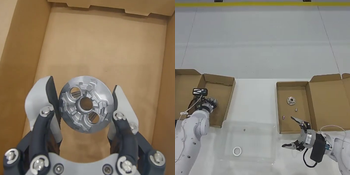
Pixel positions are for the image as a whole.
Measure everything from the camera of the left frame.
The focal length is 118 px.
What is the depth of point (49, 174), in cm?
6.2
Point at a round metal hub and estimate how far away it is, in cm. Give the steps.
Pixel: (84, 111)
Endpoints: (86, 76), (86, 133)
Apparent size = 133 - 76 = 57 px
Physical size ~ 5.6 cm
Distance from the camera = focal length * physical size / apparent size = 118 * 5.6 / 57 = 11.6 cm
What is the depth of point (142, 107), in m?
0.180
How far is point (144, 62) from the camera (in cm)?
18.4
